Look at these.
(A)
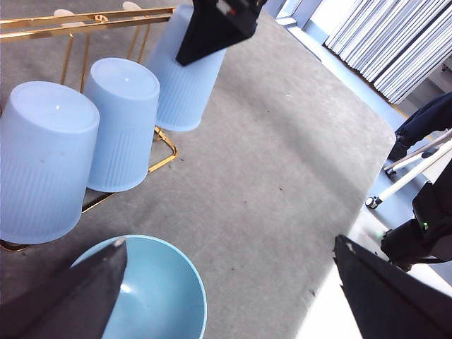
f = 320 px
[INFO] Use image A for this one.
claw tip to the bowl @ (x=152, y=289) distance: 223 mm
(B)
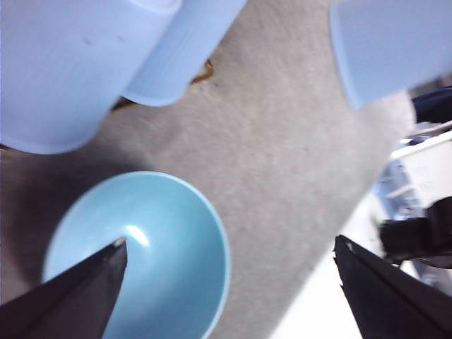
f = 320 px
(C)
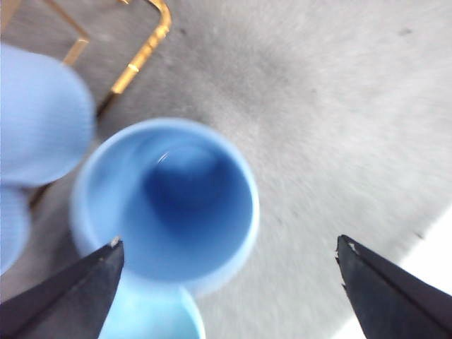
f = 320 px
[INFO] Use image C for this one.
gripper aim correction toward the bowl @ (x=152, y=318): left: 65 mm, down: 133 mm
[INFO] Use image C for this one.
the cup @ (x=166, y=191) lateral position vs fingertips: left: 52 mm
